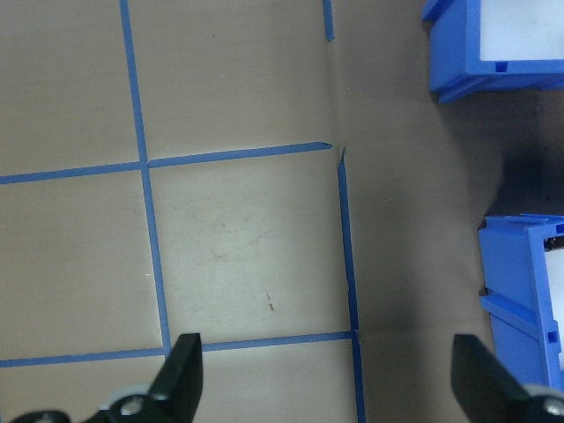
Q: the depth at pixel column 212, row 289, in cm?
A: Maybe 51.4 cm.
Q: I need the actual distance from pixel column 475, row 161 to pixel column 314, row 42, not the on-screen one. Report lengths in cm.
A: Around 24.0 cm, point to point.
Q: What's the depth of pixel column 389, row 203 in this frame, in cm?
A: Looks like 49.8 cm.
